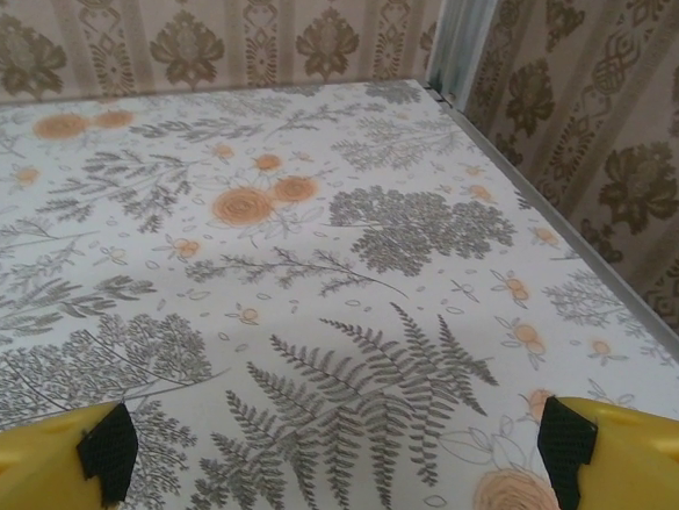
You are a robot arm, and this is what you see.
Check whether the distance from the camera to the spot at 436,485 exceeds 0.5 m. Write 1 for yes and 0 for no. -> 0
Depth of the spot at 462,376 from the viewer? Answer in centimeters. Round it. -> About 24 cm from the camera.
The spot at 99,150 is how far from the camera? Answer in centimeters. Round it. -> Maybe 34 cm.
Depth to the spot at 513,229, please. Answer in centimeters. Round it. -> Close to 32 cm.
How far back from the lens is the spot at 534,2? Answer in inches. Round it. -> It's roughly 16 in from the lens.
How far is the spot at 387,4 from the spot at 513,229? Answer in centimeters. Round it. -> Roughly 28 cm.
